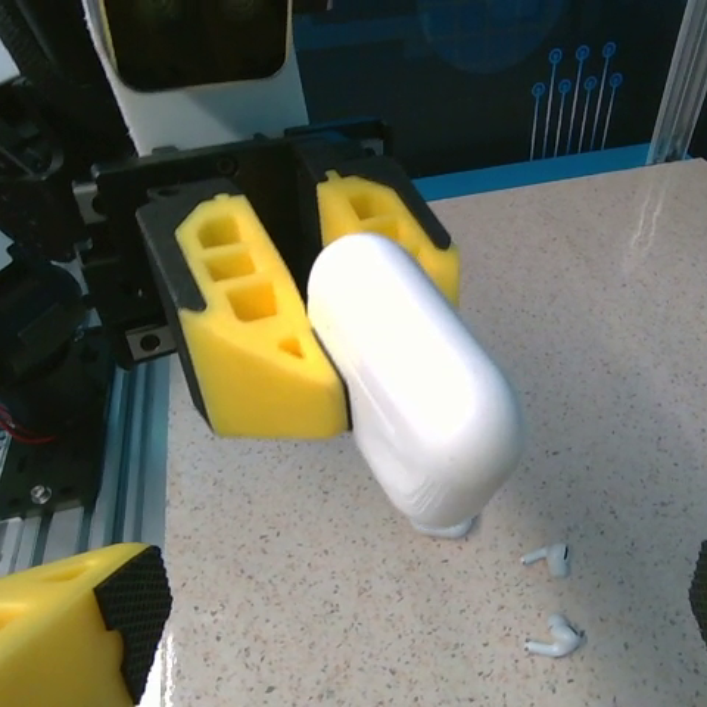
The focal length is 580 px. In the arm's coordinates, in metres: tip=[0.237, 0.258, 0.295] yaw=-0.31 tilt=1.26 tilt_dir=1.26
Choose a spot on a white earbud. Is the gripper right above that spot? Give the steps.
White earbud: at (563, 632)
Going straight down, the gripper lands: below the picture
Offset right in the picture ≈ 0.082 m
Offset up in the picture ≈ 0.090 m
Picture right, in the arm's axes = (cos(yaw), sin(yaw)) = (cos(-0.31), sin(-0.31)) = (0.952, -0.305)
Picture up, in the arm's axes = (-sin(yaw), cos(yaw)) = (0.305, 0.952)
Move = offset right × picture right + offset up × picture up = 0.082 × (0.952, -0.305) + 0.090 × (0.305, 0.952) = (0.106, 0.061) m
Goal = tip + move = (0.237, 0.258) + (0.106, 0.061) = (0.343, 0.319) m
Length of the move = √(0.106² + 0.061²) = 0.122 m
Lined up (within 0.02 m)? 0.122 ≥ 0.02, so no
